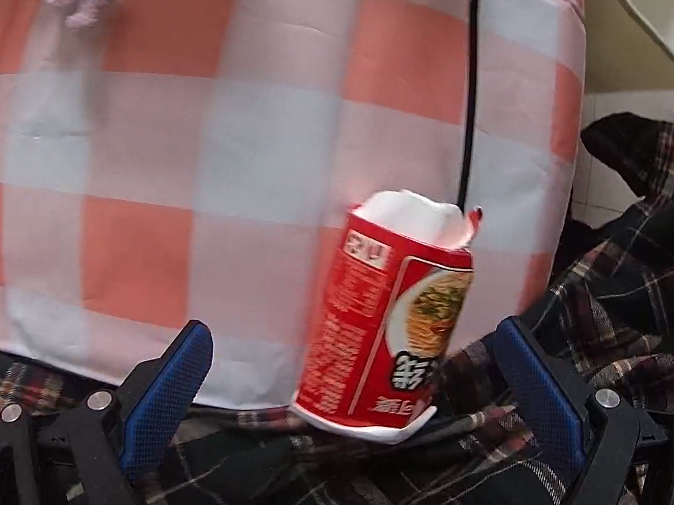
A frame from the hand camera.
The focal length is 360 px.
[INFO] gripper opening for the red noodle carton located at (401,269): 5 cm.
[INFO] camera-to-red noodle carton located at (401,269) distance: 12 cm.
